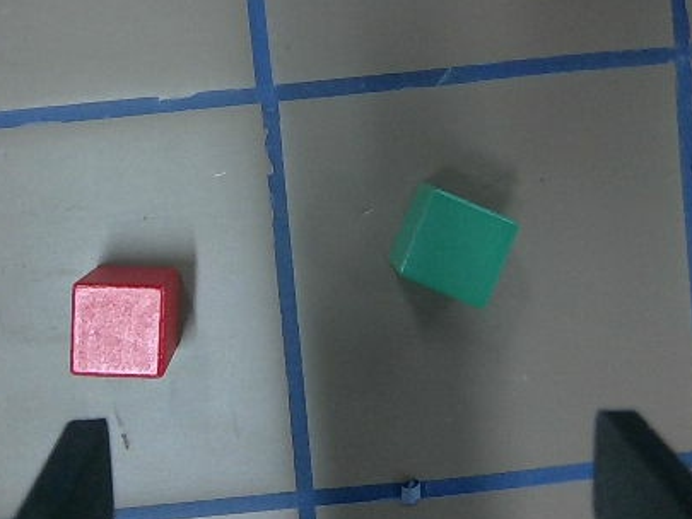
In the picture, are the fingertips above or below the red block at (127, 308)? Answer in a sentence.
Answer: The fingertips appear below the red block at (127, 308) in the picture.
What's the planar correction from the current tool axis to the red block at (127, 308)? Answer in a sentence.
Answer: Shift 0.096 meters left and 0.054 meters down.
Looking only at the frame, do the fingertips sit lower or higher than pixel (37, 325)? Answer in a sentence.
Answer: In the frame, the fingertips appear lower than pixel (37, 325).
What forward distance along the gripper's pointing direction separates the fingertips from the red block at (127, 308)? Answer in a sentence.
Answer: The red block at (127, 308) is 0.245 meters ahead.
